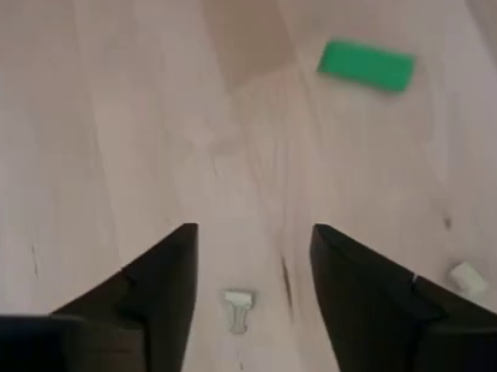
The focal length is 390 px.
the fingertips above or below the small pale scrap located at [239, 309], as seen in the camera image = above
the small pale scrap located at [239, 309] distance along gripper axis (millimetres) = 86
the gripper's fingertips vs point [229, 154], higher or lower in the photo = lower
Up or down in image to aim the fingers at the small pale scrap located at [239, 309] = down
